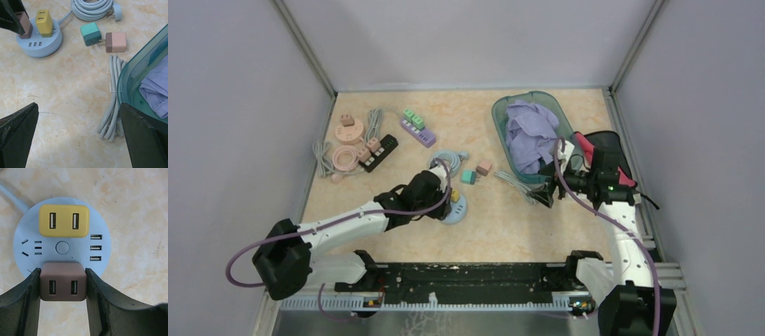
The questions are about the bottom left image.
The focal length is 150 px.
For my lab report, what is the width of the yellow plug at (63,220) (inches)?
1.0
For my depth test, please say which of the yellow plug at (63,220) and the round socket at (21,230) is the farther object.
round socket
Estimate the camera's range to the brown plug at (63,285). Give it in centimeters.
12.2
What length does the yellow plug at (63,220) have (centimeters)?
3.9
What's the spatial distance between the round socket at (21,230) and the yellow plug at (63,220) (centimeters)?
6.2
